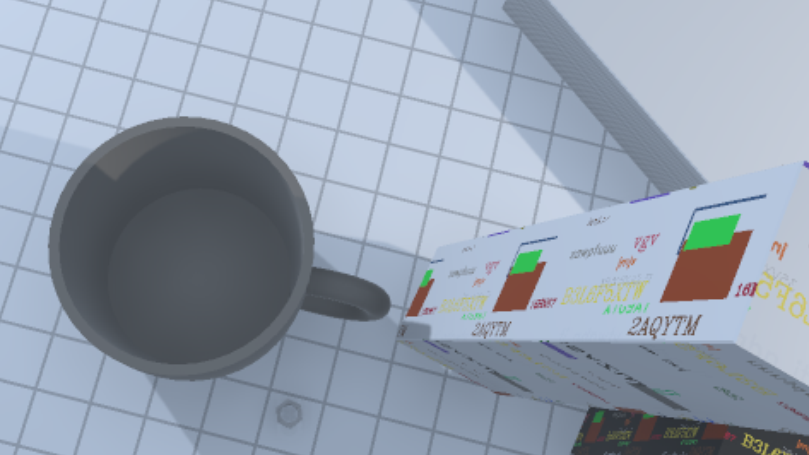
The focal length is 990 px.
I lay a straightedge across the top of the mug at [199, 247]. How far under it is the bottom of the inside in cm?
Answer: 6.6
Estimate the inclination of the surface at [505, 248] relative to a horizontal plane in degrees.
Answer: 76
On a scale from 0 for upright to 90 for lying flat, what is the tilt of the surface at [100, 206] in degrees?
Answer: 3
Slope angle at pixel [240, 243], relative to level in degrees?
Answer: 0
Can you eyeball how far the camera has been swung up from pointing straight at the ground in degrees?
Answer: 14
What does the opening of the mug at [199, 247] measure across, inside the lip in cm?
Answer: 8.0
